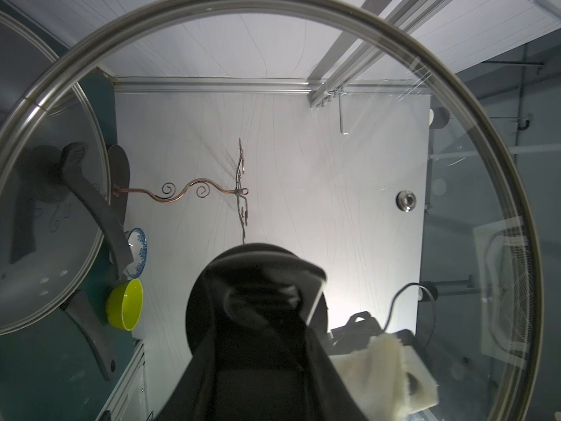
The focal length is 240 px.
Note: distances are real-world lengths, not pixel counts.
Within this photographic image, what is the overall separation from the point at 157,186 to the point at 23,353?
42.0cm

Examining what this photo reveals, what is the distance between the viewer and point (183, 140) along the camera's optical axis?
64.2 centimetres

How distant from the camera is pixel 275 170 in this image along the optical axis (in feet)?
2.331

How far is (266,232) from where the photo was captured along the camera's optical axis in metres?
0.727

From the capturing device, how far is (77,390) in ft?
1.383

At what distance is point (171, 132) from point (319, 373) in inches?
27.24

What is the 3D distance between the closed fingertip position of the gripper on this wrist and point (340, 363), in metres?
0.113

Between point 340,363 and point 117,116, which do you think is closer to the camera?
point 340,363

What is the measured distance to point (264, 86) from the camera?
25.81 inches

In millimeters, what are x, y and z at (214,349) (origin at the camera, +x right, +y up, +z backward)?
(-23, -45, -81)

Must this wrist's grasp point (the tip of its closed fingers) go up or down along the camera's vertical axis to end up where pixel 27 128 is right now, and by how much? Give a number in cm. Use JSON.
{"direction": "up", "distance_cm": 8.8}

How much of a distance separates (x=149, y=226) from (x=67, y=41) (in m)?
0.424

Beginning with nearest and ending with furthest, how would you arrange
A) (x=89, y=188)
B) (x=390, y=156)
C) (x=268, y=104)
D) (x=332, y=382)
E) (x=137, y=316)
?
(x=332, y=382)
(x=89, y=188)
(x=137, y=316)
(x=268, y=104)
(x=390, y=156)

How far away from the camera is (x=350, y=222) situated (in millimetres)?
784

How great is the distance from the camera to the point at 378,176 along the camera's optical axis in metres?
0.787

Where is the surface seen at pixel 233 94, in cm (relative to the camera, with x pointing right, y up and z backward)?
(-13.6, 31.2, -65.8)

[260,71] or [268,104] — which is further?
[268,104]

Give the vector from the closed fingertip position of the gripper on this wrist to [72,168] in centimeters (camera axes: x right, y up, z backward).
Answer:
(-21.4, 9.1, -13.4)

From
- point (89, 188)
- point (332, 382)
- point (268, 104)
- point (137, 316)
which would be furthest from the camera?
point (268, 104)

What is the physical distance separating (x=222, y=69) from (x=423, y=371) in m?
0.637

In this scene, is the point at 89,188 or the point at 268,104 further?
the point at 268,104

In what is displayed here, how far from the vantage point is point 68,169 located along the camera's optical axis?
227 millimetres

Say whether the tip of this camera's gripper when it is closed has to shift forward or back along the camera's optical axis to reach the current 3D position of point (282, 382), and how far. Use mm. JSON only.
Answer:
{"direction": "back", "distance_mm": 20}

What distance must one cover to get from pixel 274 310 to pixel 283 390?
2.2 cm

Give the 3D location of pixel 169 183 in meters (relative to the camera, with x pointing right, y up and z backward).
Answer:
(-0.320, 0.073, -0.647)

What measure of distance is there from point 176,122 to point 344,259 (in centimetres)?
64.7

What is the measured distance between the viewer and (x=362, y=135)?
29.87 inches
